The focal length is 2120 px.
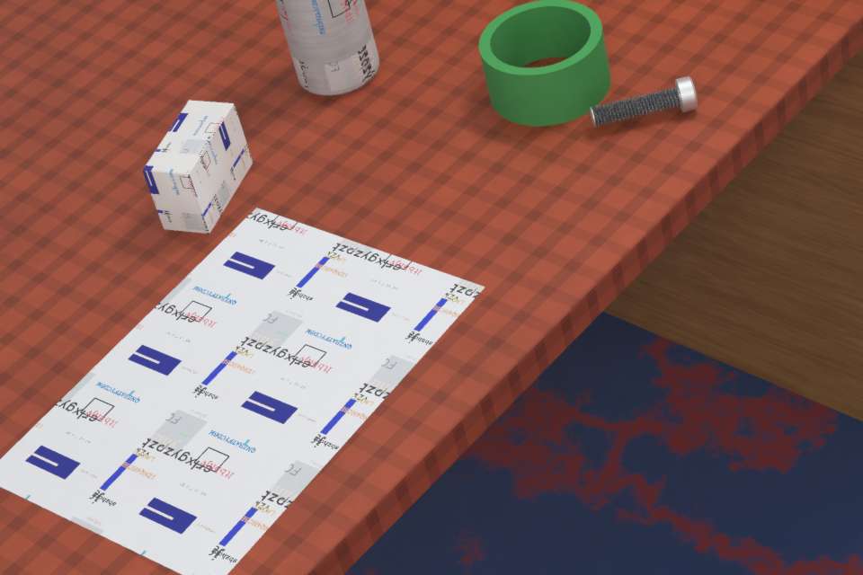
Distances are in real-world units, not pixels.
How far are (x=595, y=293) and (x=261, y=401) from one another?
23.9cm

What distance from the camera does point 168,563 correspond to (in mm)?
1331

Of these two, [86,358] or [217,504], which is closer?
[217,504]

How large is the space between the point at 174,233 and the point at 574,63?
0.321 m

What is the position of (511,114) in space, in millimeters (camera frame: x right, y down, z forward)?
(59, -129, 1587)

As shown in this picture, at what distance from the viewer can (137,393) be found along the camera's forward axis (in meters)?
1.452

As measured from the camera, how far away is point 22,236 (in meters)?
1.606

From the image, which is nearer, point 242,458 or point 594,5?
point 242,458

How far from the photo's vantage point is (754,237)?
2178mm

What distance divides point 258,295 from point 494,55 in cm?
26.9

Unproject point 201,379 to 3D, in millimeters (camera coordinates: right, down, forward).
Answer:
(-157, 63, 1450)

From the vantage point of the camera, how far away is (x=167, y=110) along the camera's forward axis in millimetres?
1689

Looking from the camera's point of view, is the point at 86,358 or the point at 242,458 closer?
the point at 242,458

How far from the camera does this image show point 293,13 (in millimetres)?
1608

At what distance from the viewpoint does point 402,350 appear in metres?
1.432

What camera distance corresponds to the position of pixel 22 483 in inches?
55.46

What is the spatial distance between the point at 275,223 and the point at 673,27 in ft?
1.143
